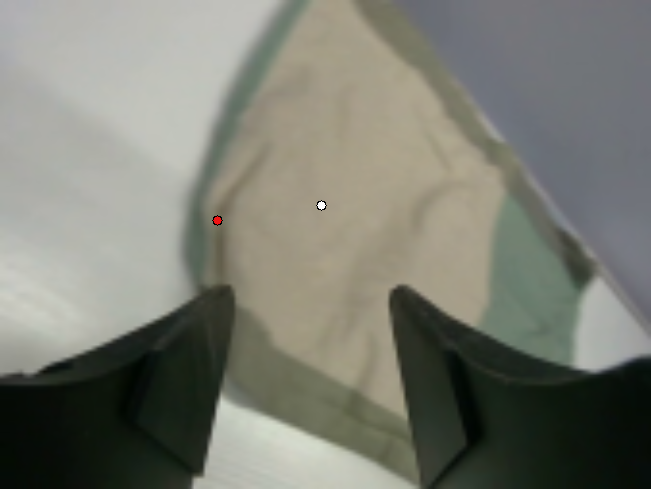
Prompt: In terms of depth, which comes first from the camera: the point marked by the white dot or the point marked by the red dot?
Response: the point marked by the red dot

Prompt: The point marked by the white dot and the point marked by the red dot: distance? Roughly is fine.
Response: around 0.09 m

